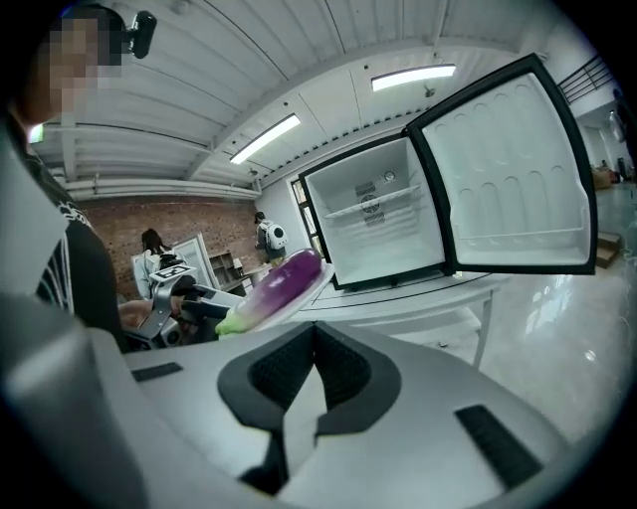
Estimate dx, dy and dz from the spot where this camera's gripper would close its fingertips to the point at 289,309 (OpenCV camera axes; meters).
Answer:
(-0.026, 0.013, 0.057)

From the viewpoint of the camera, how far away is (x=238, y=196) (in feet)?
10.66

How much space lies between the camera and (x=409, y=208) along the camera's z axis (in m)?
0.58

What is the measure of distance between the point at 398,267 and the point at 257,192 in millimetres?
3895

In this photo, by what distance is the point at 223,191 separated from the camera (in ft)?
8.97

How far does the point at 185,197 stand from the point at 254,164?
1.53 metres

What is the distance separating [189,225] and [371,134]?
397.1 cm

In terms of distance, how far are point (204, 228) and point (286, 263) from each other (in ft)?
10.30

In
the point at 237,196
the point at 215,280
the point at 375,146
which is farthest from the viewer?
the point at 237,196

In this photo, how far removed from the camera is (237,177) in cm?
303.6

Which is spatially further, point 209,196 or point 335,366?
point 209,196

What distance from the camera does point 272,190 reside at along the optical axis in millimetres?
3635

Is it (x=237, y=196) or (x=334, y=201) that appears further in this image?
(x=237, y=196)

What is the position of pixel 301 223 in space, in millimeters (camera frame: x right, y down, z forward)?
(-401, -699, 3576)

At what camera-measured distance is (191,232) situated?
87.07 inches

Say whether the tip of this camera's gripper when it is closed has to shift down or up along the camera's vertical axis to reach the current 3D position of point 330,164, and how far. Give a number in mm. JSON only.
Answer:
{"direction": "up", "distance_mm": 352}

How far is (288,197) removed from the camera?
354.0cm

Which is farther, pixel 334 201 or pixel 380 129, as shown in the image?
pixel 380 129

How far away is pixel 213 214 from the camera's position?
2.70 m

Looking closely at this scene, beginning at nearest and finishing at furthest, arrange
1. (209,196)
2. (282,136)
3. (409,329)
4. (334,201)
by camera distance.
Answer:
(409,329)
(334,201)
(282,136)
(209,196)

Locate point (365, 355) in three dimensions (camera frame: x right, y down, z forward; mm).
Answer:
(23, 50, 62)

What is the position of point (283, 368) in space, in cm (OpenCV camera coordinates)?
(-2.0, 6.6, 7.2)

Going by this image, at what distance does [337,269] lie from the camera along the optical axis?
0.55 m

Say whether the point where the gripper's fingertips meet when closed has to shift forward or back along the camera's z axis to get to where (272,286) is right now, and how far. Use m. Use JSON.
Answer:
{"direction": "forward", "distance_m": 0.064}

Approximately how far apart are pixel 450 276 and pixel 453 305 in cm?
11.5

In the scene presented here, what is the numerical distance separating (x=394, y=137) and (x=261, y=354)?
59.0 cm

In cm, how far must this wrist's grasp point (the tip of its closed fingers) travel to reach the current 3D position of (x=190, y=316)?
17.9
